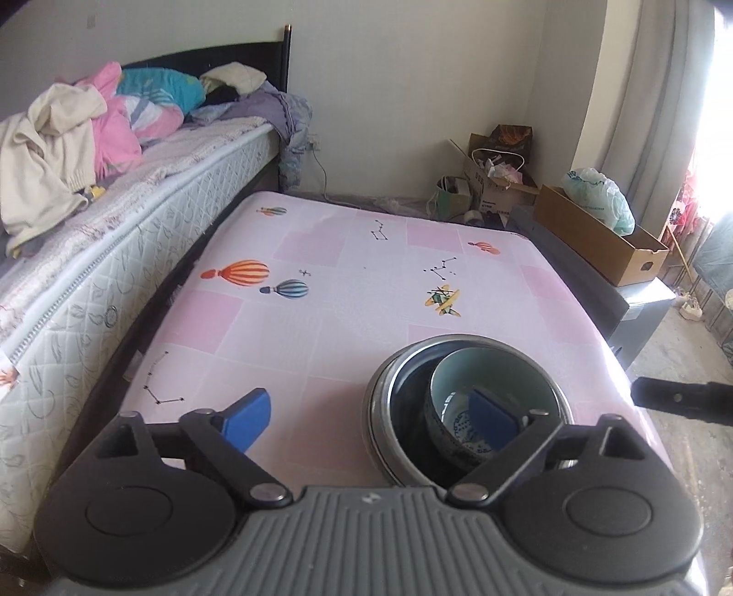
(1) In this image, which is closer: the point at x=217, y=341 or the point at x=581, y=77? Return JSON.
Solution: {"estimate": "point at x=217, y=341"}
(2) In this image, which is closer: the point at x=319, y=53 or the point at x=212, y=290? Return JSON.
Solution: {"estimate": "point at x=212, y=290"}
(3) In this image, which is closer: the point at x=286, y=292 or the point at x=103, y=380? Return JSON.
Solution: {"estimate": "point at x=286, y=292"}
(4) How far into the scene is the point at x=593, y=387, counting from the camera? Answer in centimetres. Roughly is fine. Return JSON.
Solution: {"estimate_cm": 36}
(5) Using depth, how far is the point at x=319, y=53 from the point at x=103, y=380? Answer in centimetres. Roughly is fine. Return JSON.
Solution: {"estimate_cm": 176}
